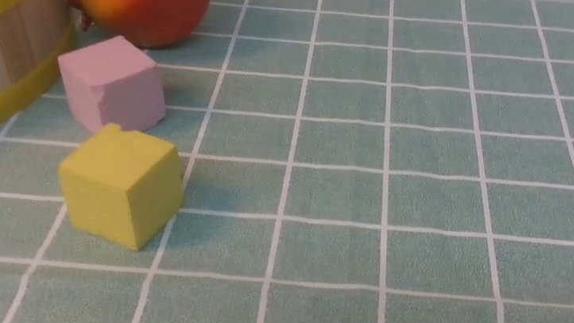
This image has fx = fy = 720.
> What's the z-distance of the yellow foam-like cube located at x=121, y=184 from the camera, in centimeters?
About 28.9 centimeters.
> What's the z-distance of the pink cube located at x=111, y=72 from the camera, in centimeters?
About 34.7 centimeters.
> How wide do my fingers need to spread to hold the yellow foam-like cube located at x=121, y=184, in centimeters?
About 5.3 centimeters.
